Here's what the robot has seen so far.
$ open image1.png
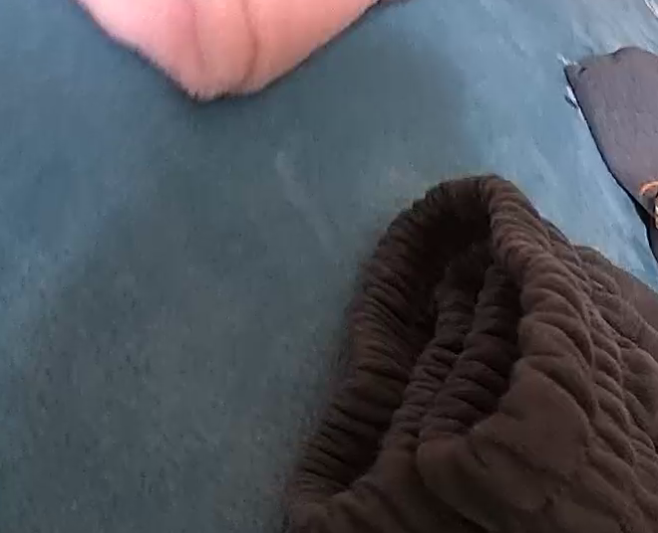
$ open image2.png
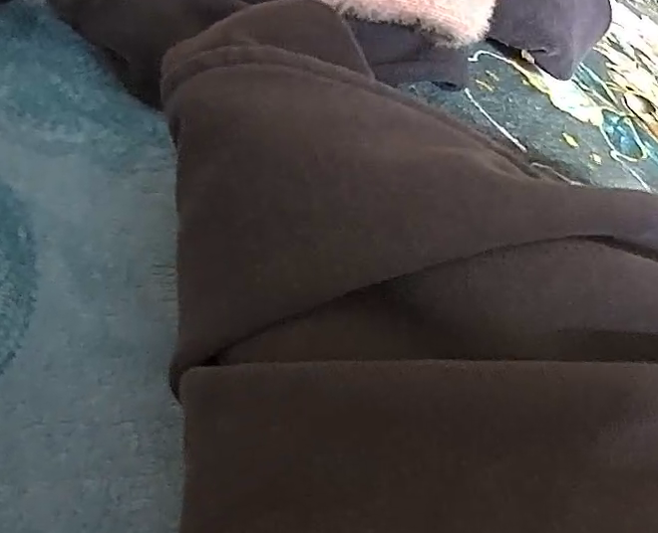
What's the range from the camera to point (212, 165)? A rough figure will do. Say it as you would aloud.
five inches
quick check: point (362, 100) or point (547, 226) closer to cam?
point (547, 226)
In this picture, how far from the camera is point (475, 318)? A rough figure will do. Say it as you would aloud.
five inches
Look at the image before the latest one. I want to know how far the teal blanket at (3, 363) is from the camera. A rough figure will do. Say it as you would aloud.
four inches
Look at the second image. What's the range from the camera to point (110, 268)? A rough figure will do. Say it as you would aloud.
six inches
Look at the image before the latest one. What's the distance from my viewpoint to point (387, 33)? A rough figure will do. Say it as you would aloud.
ten inches
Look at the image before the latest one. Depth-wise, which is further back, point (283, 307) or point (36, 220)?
point (283, 307)
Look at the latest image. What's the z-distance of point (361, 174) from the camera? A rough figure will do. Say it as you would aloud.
five inches
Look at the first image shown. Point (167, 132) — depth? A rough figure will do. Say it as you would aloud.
six inches
